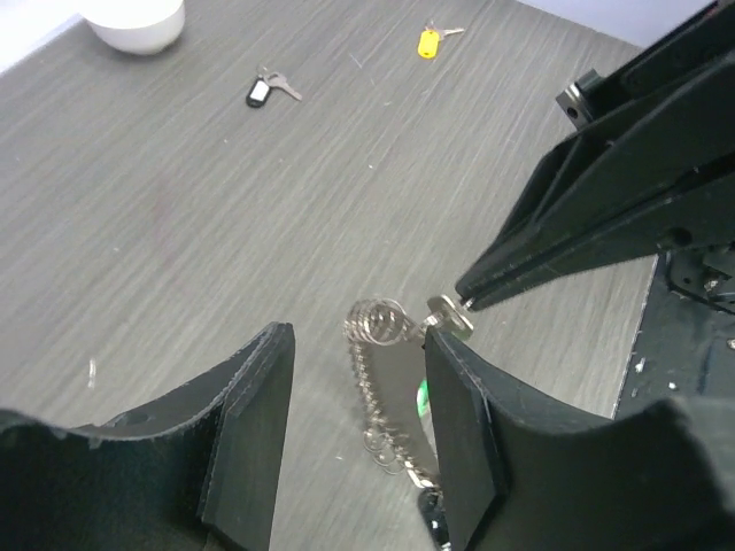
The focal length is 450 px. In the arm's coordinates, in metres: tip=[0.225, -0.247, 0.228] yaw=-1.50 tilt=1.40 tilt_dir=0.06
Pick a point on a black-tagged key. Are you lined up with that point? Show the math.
Black-tagged key: at (258, 92)
Spot straight below the gripper: (351, 445)
Offset right in the picture ~ -0.105 m
Offset up in the picture ~ 0.366 m
Picture right, in the arm's axes = (cos(yaw), sin(yaw)) = (cos(-1.50), sin(-1.50)) = (0.071, -0.997)
Picture up, in the arm's axes = (-sin(yaw), cos(yaw)) = (0.997, 0.071)
Move = offset right * picture right + offset up * picture up = -0.105 * (0.071, -0.997) + 0.366 * (0.997, 0.071) = (0.357, 0.131) m
Goal = tip + move = (0.225, -0.247) + (0.357, 0.131) = (0.582, -0.116) m
Length of the move = sqrt(0.357**2 + 0.131**2) = 0.380 m
Lined up (within 0.02 m)? 0.380 >= 0.02, so no
